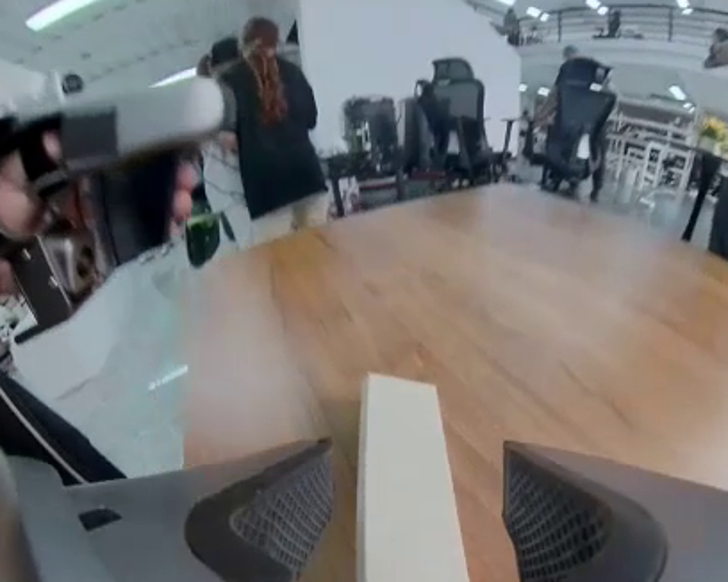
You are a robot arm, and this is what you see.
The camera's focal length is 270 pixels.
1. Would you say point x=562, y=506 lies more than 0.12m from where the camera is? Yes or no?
no
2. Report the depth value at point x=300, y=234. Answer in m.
~0.654m
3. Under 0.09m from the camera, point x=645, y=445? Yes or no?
no
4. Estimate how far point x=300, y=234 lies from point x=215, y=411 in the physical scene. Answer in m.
~0.471m
